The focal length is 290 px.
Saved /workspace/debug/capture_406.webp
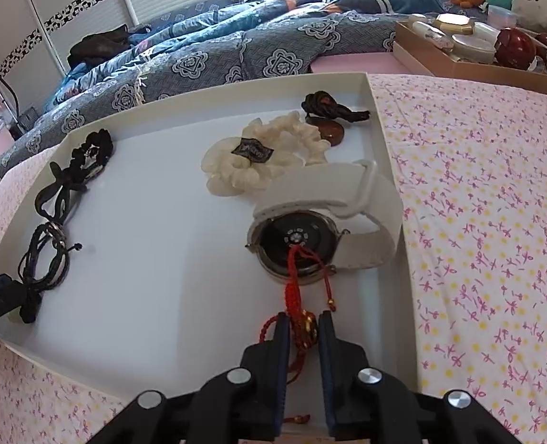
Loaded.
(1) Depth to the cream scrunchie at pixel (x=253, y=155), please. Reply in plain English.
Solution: The cream scrunchie at pixel (x=253, y=155) has a depth from the camera of 18.3 cm.
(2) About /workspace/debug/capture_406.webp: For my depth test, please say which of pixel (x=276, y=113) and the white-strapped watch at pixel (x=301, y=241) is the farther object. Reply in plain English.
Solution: Seen from the camera, of pixel (x=276, y=113) and the white-strapped watch at pixel (x=301, y=241) the further one is pixel (x=276, y=113).
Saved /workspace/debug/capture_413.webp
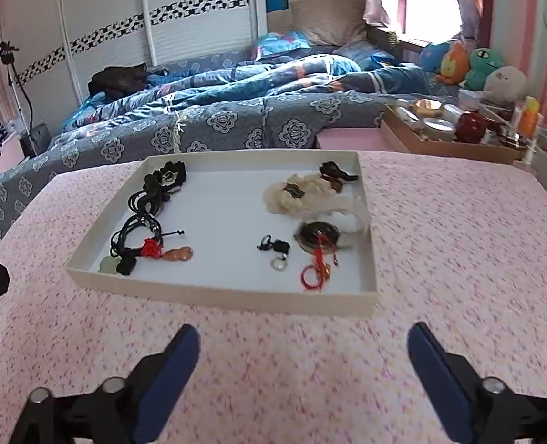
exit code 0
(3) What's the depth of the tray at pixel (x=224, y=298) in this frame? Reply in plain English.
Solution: Along the camera's viewing axis, the tray at pixel (x=224, y=298) is 24.0 cm out.
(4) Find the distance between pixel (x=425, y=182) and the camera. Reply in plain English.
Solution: Looking through the camera, pixel (x=425, y=182) is about 37.3 cm away.
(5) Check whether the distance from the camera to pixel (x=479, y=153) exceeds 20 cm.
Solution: Yes
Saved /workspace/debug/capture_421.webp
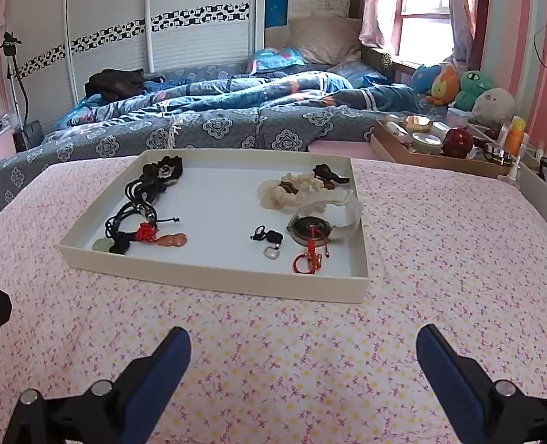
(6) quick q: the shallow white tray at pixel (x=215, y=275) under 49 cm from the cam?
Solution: Yes
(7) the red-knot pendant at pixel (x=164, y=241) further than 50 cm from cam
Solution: No
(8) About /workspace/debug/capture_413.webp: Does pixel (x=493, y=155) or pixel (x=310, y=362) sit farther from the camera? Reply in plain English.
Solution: Of the two, pixel (x=493, y=155) and pixel (x=310, y=362), the farther is pixel (x=493, y=155).
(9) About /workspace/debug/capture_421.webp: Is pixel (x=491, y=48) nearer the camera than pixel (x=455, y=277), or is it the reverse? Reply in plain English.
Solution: Of pixel (x=491, y=48) and pixel (x=455, y=277), the lower depth value goes to pixel (x=455, y=277).
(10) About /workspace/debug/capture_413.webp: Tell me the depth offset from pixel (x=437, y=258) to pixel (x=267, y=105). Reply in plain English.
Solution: Pixel (x=267, y=105) is more remote from the camera than pixel (x=437, y=258) by 50.0 cm.
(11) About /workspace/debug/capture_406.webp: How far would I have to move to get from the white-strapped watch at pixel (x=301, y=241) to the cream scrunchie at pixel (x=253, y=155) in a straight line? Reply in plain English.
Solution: Taking depth into account, the white-strapped watch at pixel (x=301, y=241) and the cream scrunchie at pixel (x=253, y=155) are 7.0 cm apart.
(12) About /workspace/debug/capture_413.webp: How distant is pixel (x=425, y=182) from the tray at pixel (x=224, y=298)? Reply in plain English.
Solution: Measured point to point, the tray at pixel (x=224, y=298) and pixel (x=425, y=182) are 31.2 cm apart.
